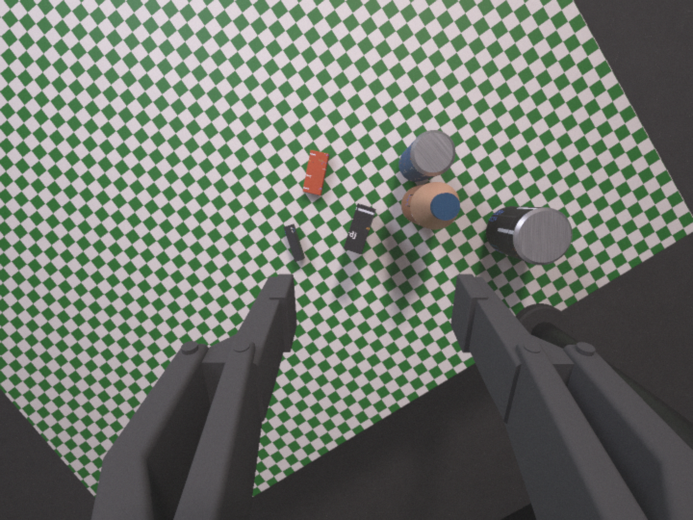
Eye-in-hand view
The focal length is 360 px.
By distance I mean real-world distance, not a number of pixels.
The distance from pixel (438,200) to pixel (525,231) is 14.5 cm.
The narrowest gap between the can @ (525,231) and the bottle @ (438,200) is 7.9 cm.
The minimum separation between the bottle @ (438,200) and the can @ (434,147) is 0.6 cm.
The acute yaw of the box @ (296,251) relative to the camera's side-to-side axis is 73°.
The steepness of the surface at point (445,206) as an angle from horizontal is 0°.
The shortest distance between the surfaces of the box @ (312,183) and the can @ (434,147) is 10.7 cm.
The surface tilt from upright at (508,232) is 0°.
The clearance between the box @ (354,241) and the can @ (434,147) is 6.6 cm.
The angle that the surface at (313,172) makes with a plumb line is 90°.
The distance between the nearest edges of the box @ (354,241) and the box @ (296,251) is 7.1 cm.
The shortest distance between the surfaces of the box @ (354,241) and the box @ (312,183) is 5.8 cm.
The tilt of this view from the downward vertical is 9°.
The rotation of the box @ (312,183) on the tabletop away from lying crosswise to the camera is 78°.
